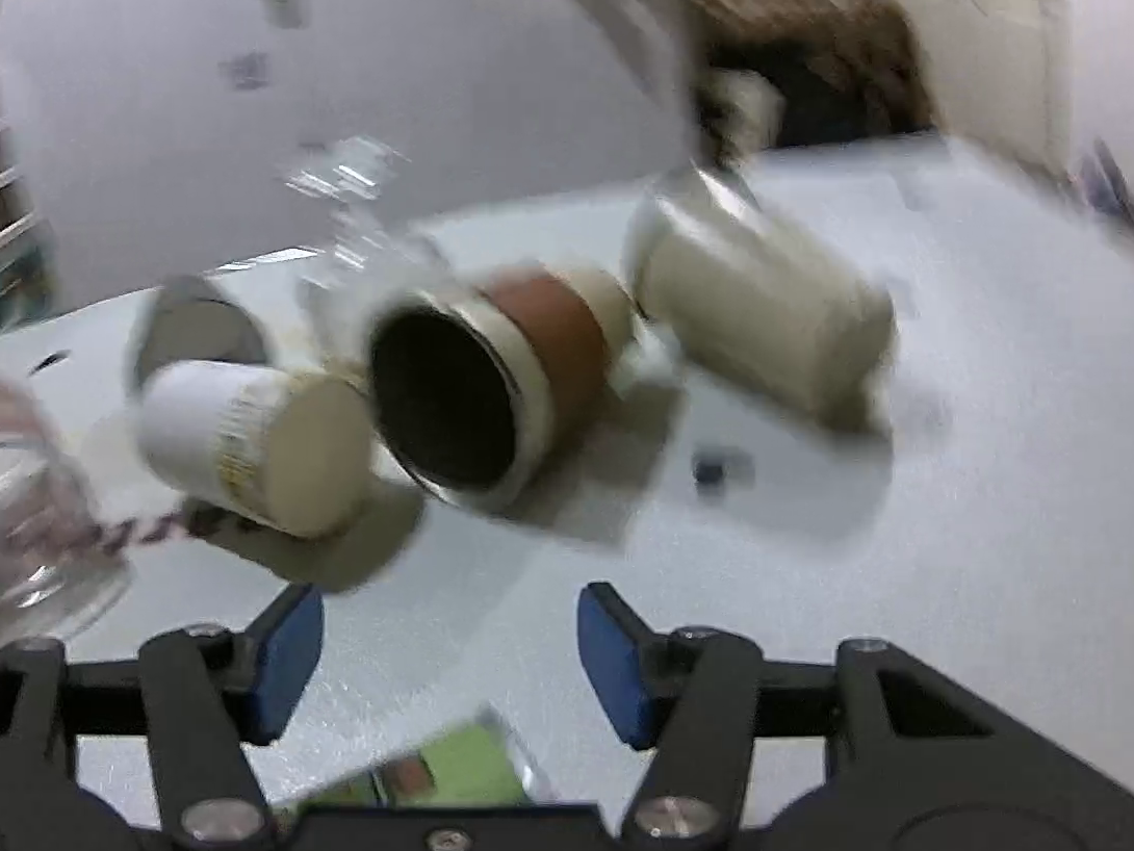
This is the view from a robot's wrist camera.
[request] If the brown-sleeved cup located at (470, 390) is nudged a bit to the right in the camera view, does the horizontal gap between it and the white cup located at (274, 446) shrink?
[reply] No.
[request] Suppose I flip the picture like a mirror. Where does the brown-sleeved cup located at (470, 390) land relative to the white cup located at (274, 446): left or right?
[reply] Left.
